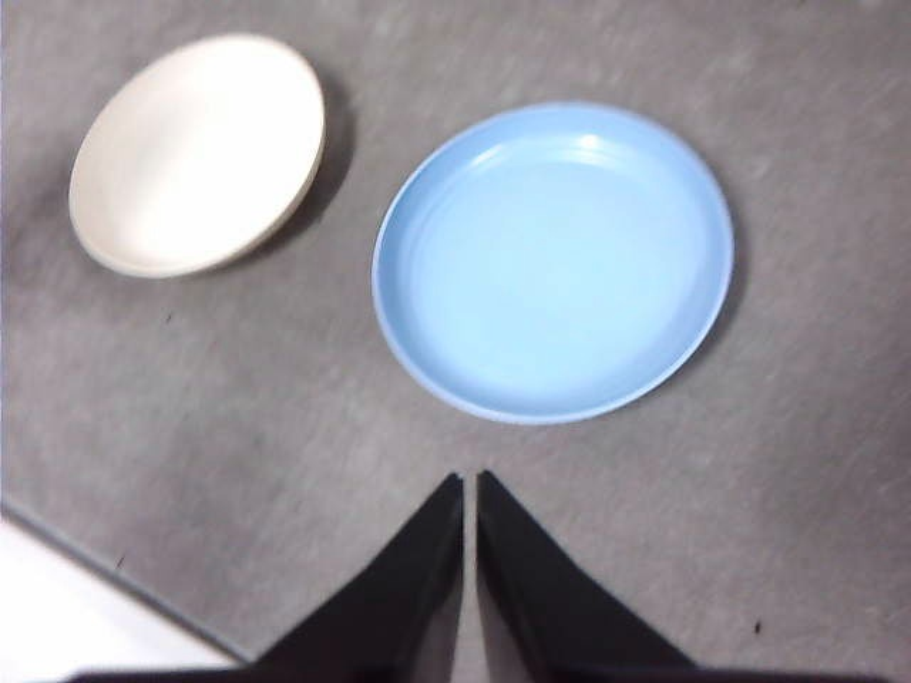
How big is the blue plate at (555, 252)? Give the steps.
Physical size ≈ 20.0 cm
Opposite edges: (373, 263), (732, 263)
Size in pixels = 732 - 373 = 359 px
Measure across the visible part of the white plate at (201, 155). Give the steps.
Physical size ≈ 19.9 cm
Opposite edges: (85, 248), (311, 68)
Size in pixels = √((311 - 85)² + (248 - 68)²) = 289 px
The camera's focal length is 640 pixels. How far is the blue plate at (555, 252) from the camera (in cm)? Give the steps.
Distance from the camera = focal length · physical size / size in pixels = 640 · 20.0 / 359 = 35.7 cm
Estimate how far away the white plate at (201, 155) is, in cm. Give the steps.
Distance from the camera = focal length · physical size / size in pixels = 640 · 19.9 / 289 = 44.1 cm
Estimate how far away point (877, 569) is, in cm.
29.1
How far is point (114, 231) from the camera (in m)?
0.46
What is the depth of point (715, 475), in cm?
32.1
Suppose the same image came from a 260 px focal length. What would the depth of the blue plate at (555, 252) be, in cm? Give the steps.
Distance from the camera = focal length · physical size / size in pixels = 260 · 20.0 / 359 = 14.5 cm
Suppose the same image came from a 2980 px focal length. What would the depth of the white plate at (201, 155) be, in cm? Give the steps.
Distance from the camera = focal length · physical size / size in pixels = 2980 · 19.9 / 289 = 205.2 cm
